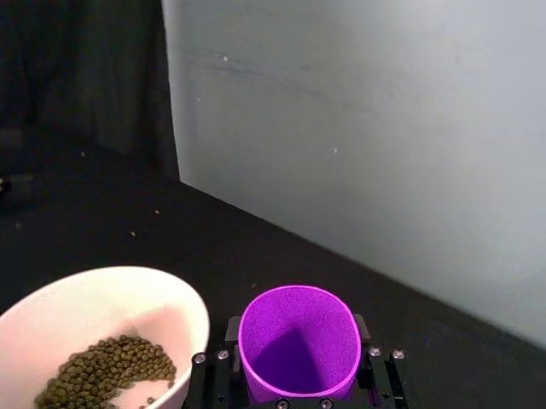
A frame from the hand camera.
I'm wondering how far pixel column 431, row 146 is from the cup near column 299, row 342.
The real-world distance between the cup near column 299, row 342 and pixel column 431, row 146 is approximately 56.1 cm.
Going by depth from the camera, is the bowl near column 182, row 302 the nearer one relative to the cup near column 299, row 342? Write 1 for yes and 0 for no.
0
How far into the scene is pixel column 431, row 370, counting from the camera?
Pixel column 431, row 370 sits 31.3 cm from the camera.
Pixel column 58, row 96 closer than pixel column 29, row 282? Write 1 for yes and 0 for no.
0
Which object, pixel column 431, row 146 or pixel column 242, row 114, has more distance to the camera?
Ranking pixel column 431, row 146 and pixel column 242, row 114 by depth, the farther comes out as pixel column 242, row 114.
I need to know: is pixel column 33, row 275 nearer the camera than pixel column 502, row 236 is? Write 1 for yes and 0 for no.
1
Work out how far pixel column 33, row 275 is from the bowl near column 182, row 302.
The segment joining pixel column 33, row 275 and the bowl near column 182, row 302 has a length of 23.5 cm.
